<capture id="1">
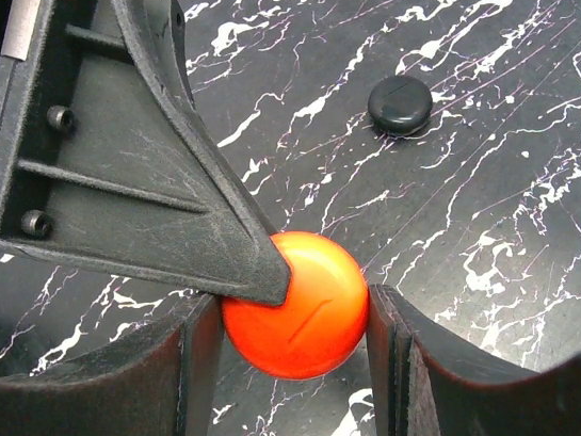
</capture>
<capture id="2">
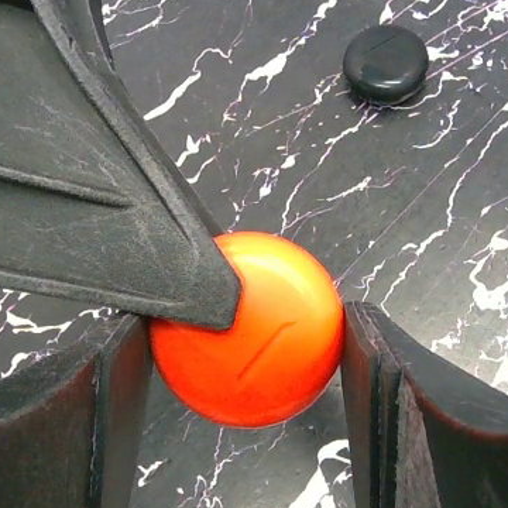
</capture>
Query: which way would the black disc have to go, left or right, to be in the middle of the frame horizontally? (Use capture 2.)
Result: left
